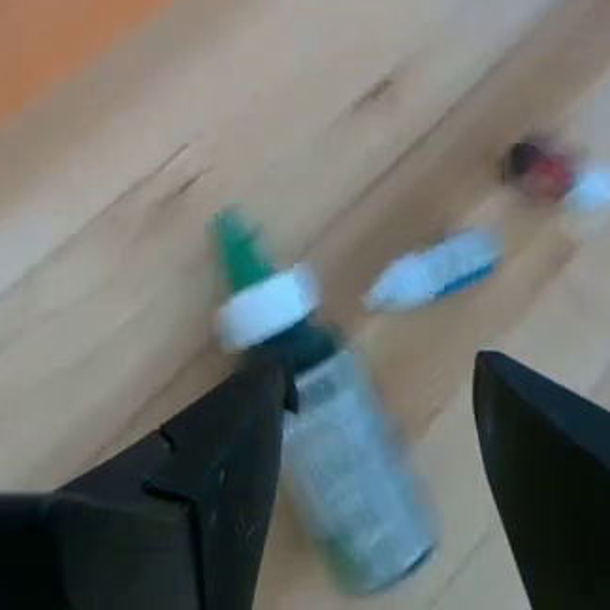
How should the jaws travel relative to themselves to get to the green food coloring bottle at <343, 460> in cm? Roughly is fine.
left: 1 / down: 5 / forward: 5
